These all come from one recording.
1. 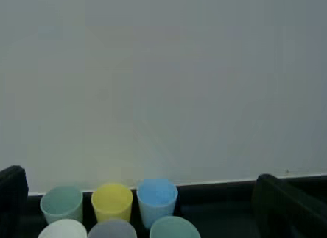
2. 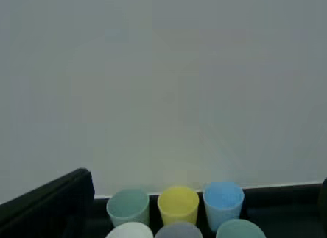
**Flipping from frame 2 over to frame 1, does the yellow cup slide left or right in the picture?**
left

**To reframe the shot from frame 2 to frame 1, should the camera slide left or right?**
right

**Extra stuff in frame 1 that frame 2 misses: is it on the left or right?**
right

